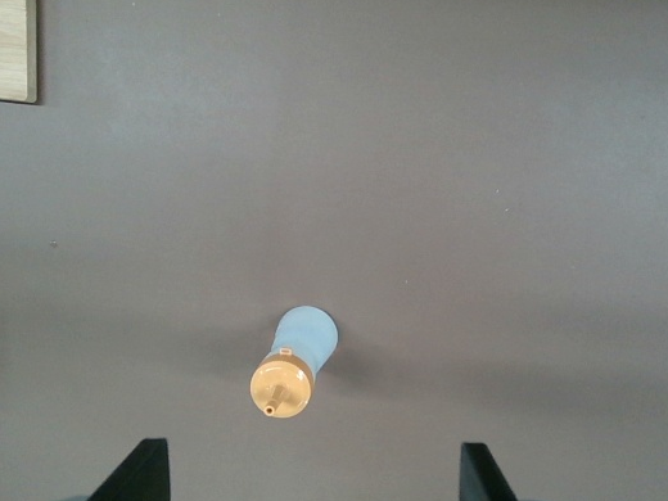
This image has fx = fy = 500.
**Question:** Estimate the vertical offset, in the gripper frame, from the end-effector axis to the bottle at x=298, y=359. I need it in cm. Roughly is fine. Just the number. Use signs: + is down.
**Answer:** 5

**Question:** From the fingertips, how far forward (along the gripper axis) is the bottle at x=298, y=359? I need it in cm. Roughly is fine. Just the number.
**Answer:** 27

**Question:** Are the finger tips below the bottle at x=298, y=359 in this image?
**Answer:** yes

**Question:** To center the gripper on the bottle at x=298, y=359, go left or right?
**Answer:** left

